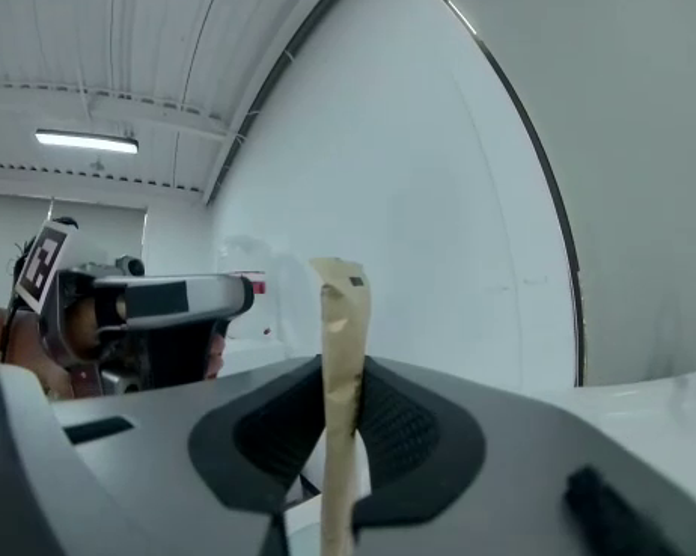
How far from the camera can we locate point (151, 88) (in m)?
1.194

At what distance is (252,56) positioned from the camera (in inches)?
46.92

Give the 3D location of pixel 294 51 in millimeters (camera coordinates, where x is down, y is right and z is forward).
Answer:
(-1636, -385, 1146)

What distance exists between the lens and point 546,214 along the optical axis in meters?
0.326

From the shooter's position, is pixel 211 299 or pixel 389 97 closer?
pixel 211 299

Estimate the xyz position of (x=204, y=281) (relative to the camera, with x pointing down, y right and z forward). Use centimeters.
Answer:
(0.4, -8.9, 12.8)

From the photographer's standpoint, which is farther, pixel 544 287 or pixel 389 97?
pixel 389 97

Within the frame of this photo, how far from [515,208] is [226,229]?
8.320 feet

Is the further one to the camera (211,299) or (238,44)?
(238,44)

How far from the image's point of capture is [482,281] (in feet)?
1.404

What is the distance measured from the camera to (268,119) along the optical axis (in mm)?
1419

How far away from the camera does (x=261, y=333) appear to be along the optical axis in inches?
41.47

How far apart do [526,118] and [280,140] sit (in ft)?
4.286

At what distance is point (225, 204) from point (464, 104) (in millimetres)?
2738

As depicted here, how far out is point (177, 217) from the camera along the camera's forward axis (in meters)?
3.080

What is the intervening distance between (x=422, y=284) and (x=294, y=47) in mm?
1872

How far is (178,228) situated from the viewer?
10.142 feet

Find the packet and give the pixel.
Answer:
[341,357]
